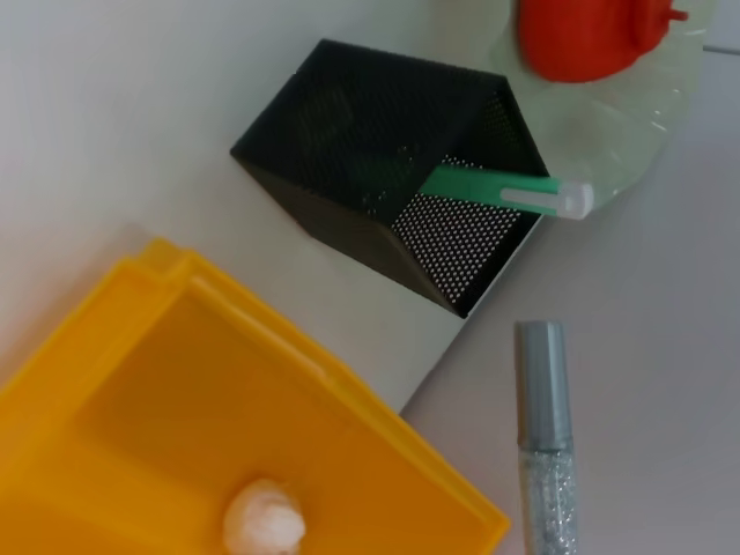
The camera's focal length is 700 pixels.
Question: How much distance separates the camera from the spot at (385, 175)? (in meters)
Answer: ~0.255 m

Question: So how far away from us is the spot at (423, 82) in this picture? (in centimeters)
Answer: ~27.2 cm

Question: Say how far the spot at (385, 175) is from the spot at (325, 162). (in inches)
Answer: ~1.3 in

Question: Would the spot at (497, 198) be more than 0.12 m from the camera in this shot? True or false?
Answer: true

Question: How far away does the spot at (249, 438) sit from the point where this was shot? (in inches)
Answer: ~15.0 in

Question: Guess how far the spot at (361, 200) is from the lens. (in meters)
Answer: ~0.255 m

